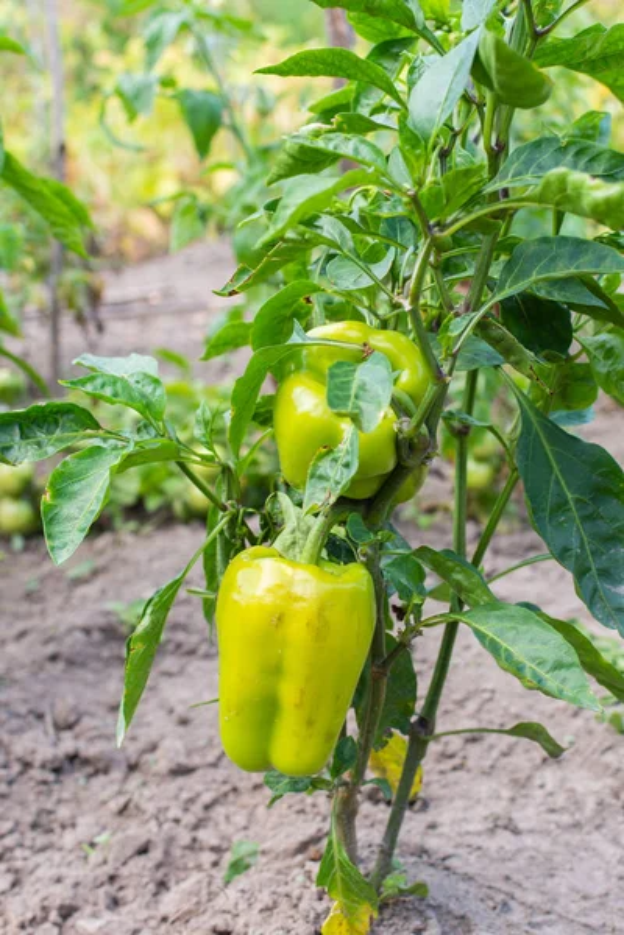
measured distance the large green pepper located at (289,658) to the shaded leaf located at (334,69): 27 centimeters
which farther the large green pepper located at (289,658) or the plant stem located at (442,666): the plant stem
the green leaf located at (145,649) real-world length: 10 centimeters
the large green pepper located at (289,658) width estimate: 7 centimeters
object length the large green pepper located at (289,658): 10 centimeters
